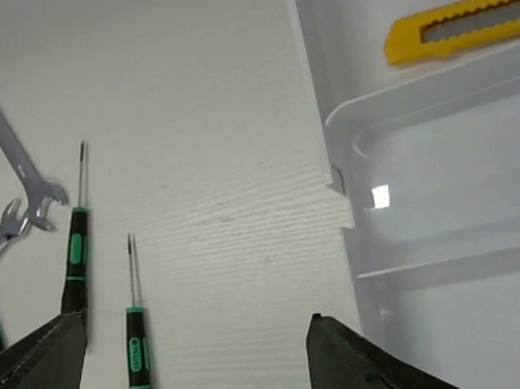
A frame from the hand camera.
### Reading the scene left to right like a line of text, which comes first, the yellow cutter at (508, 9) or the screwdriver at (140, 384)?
the screwdriver

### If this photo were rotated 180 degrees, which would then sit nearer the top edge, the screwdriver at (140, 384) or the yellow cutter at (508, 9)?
the screwdriver

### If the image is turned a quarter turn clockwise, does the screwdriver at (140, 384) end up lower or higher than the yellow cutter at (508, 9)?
higher

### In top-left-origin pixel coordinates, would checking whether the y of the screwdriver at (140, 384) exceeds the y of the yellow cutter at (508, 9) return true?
yes

